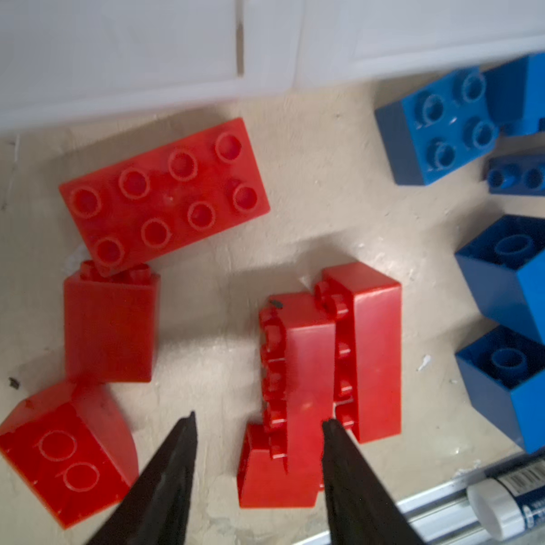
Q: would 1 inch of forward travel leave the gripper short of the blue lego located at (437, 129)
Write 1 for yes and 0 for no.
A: 1
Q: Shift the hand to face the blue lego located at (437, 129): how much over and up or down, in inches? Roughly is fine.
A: Right 3 inches / up 3 inches.
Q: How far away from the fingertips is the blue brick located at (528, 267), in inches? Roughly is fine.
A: Roughly 5 inches.
